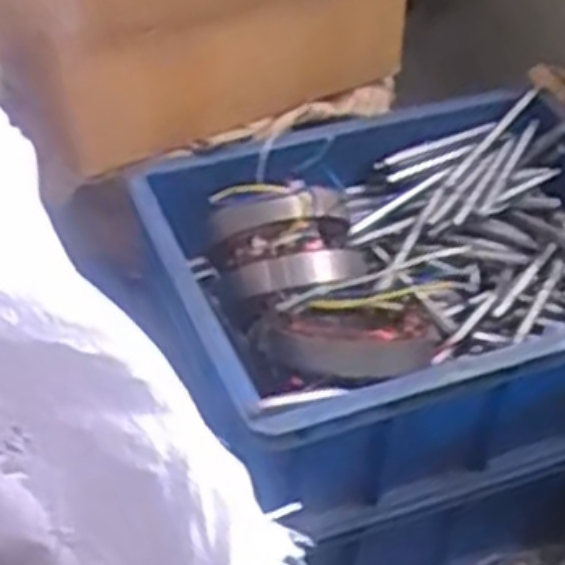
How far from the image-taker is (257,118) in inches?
37.51

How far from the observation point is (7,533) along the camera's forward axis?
56.0cm

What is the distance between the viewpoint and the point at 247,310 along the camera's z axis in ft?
2.838

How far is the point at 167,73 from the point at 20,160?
0.180 meters

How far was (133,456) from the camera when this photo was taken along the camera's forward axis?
479 mm

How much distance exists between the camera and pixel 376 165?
0.984 meters

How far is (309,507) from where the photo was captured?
80.5 cm

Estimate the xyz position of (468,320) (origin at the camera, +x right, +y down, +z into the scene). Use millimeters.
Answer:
(154, 32, 914)

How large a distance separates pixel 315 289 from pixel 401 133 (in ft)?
0.822

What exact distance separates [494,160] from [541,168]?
42 millimetres

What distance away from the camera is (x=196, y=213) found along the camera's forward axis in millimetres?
952

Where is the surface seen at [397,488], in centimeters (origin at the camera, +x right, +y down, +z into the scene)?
(8.8, 15.7, 83.9)

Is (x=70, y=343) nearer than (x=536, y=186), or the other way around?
(x=70, y=343)

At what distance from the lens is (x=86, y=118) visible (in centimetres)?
89.4

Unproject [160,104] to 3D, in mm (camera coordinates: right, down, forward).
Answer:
(-99, -145, 899)

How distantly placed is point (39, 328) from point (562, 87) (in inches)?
36.11

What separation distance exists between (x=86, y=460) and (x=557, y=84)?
90.1 centimetres

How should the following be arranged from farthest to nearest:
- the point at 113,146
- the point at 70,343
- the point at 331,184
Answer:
the point at 113,146 → the point at 331,184 → the point at 70,343

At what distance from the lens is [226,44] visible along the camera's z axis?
0.883 metres

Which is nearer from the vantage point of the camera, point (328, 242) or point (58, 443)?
point (58, 443)

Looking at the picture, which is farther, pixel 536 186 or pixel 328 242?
pixel 536 186

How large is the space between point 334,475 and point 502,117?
405 millimetres

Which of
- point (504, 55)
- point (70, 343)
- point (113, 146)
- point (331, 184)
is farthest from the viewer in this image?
point (504, 55)
